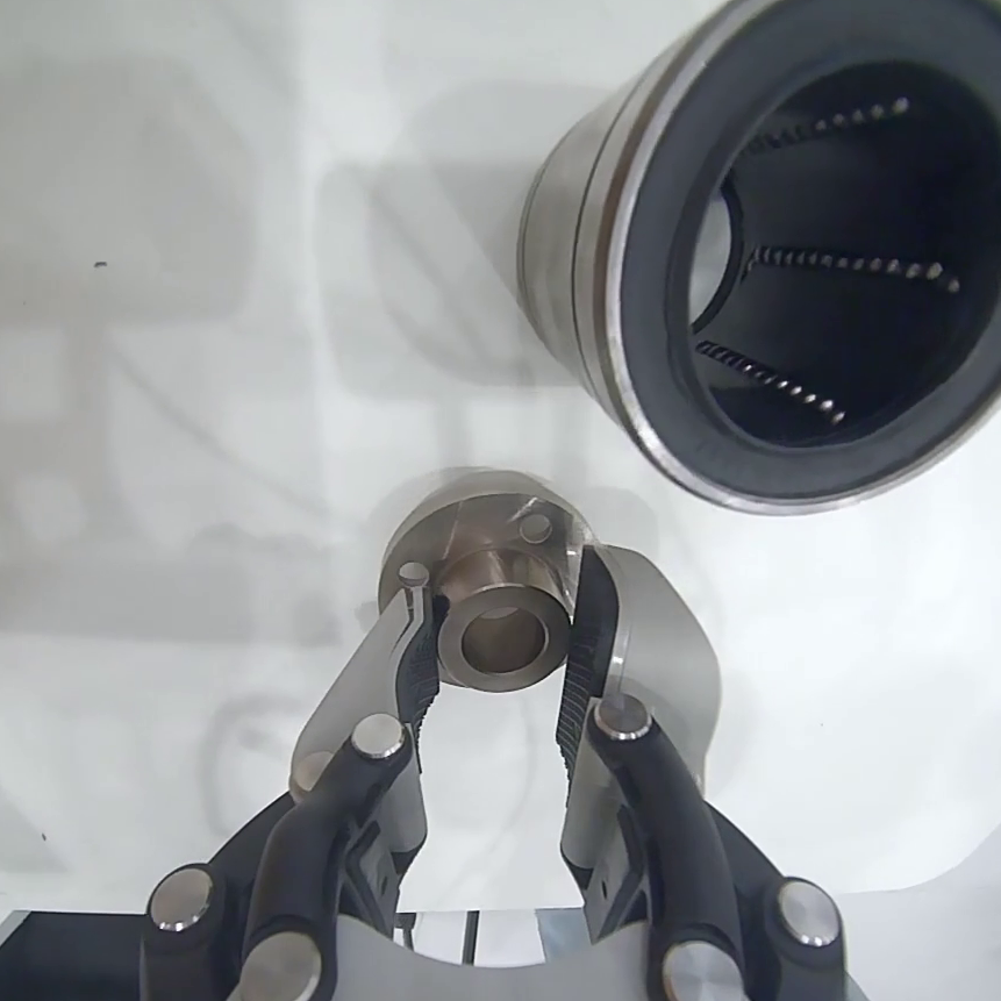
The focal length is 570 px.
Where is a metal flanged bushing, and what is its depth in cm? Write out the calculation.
Pixel: (499, 544)
Opposite edges: (460, 685), (499, 473)
Apparent size = √((499 − 460)² + (685 − 473)²) = 216 px
Physical size ≈ 5.1 cm
Depth = focal length × physical size ÷ apparent size = 570 × 5.1 ÷ 216 = 13.5 cm
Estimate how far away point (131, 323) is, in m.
0.113
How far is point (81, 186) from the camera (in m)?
0.099
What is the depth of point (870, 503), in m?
0.151
